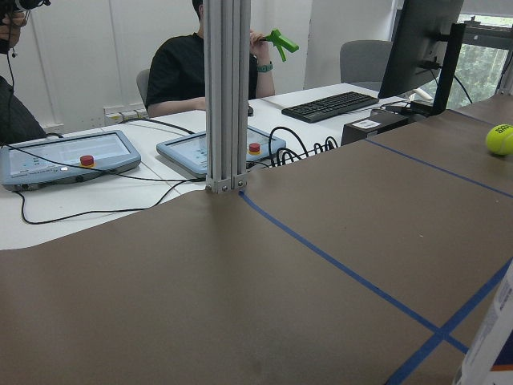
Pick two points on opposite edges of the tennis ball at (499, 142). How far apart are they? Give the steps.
True span ≈ 6.3 cm
Opposite edges: (499, 125), (499, 154)
Apparent span = 154 − 125 = 29 px
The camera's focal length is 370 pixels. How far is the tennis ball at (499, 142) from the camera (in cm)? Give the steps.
Distance from the camera = focal length × true span ÷ apparent span = 370 × 6.3 ÷ 29 = 80.4 cm
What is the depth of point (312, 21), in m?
2.269
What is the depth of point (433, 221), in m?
0.543
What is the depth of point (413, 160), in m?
0.729
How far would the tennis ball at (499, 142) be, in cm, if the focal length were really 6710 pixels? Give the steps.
Distance from the camera = focal length × true span ÷ apparent span = 6710 × 6.3 ÷ 29 = 1457.7 cm
